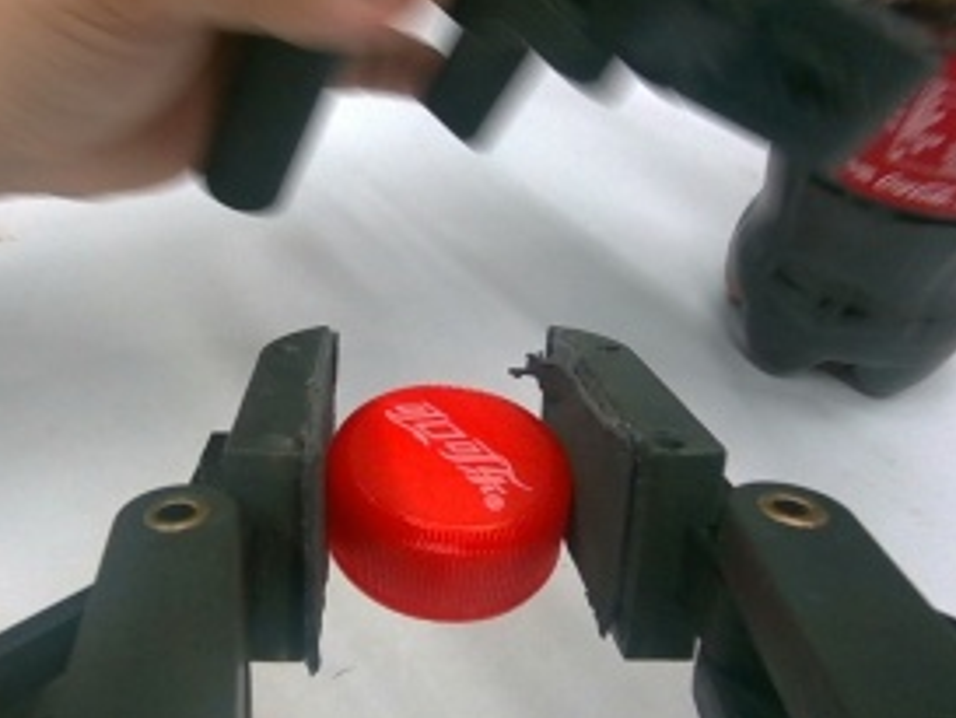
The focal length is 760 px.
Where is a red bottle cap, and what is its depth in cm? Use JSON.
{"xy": [446, 495], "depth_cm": 8.4}
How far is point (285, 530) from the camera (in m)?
0.074
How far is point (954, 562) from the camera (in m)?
0.171
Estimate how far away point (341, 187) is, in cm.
28.2
